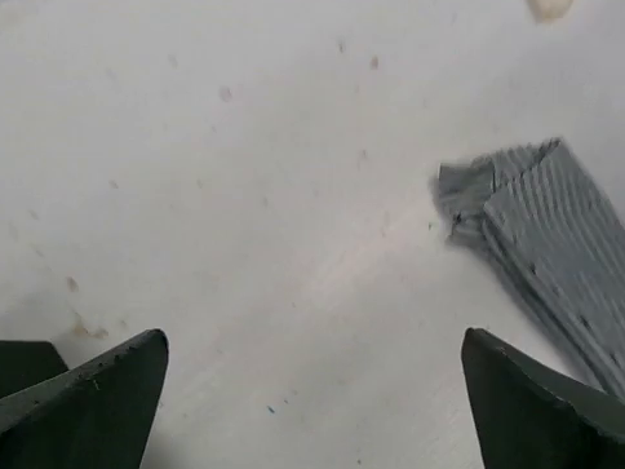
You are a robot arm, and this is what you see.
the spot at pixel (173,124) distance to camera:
35.6 centimeters
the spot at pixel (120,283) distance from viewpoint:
33.2 centimeters
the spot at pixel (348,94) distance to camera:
36.1 centimeters
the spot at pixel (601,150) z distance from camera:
35.0 centimeters
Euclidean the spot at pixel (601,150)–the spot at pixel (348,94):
18.6 centimeters
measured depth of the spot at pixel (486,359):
12.3 centimeters
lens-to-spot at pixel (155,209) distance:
34.3 centimeters
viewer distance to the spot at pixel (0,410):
8.9 centimeters
